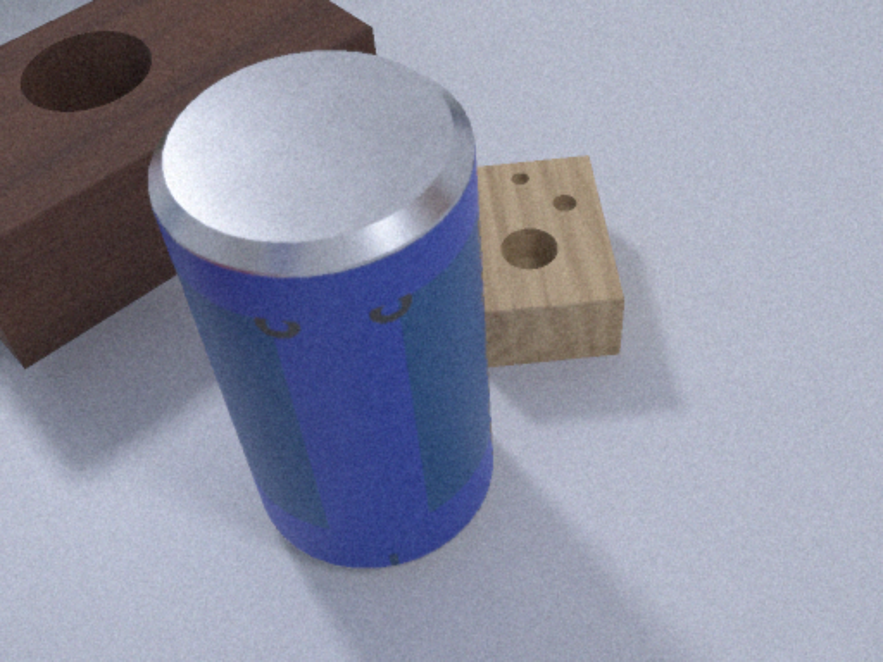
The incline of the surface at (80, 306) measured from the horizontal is 90°.
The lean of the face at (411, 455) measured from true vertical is 0°.
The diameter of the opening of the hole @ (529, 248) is 17 mm.
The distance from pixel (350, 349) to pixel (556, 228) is 132 mm.
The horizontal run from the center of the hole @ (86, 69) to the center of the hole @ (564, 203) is 161 mm.
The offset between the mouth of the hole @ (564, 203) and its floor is 4 mm.
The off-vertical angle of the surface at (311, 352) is 0°.
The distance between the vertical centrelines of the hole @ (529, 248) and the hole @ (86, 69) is 157 mm.
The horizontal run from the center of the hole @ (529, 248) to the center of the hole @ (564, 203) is 22 mm.
